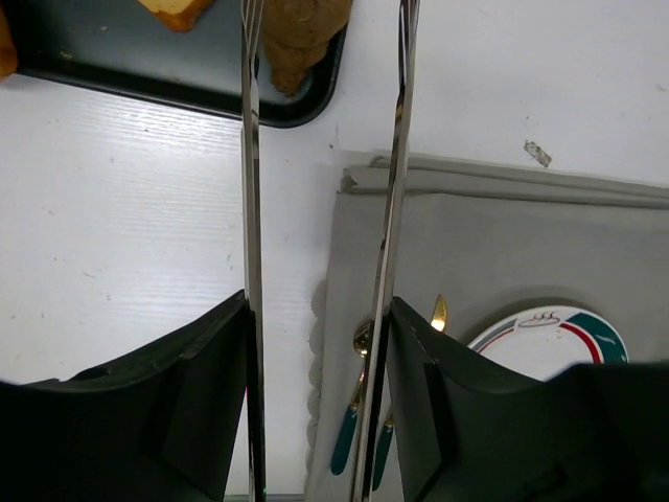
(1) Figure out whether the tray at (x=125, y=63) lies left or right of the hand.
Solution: left
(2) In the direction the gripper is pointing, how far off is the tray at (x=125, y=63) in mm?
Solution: 208 millimeters
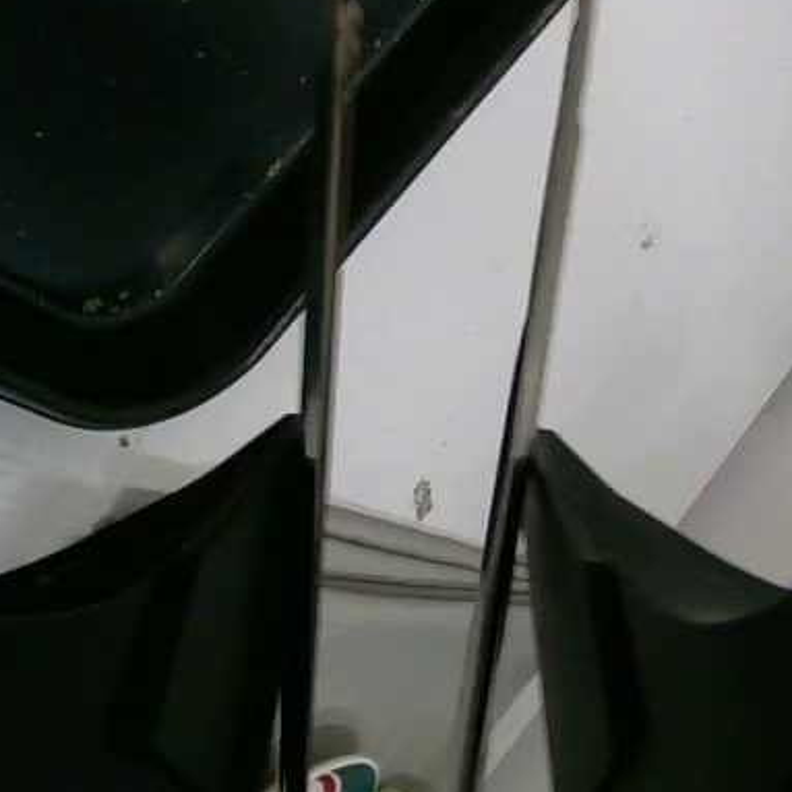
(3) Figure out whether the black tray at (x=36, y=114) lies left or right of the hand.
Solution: left
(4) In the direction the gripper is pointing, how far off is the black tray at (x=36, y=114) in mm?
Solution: 51 millimeters
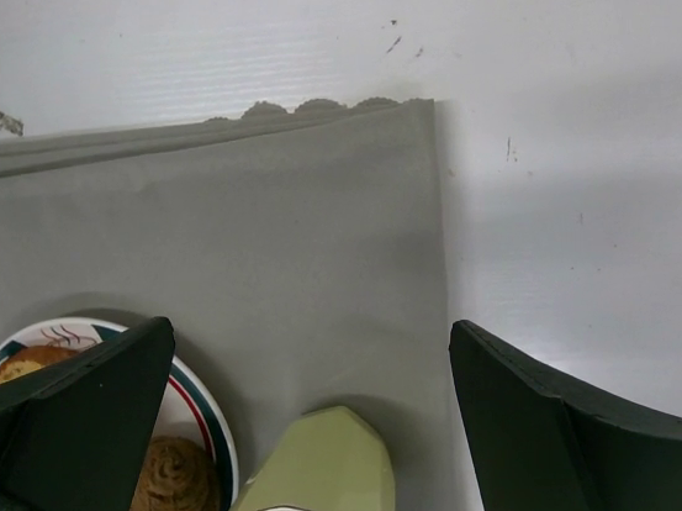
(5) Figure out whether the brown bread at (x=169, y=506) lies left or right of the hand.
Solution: left
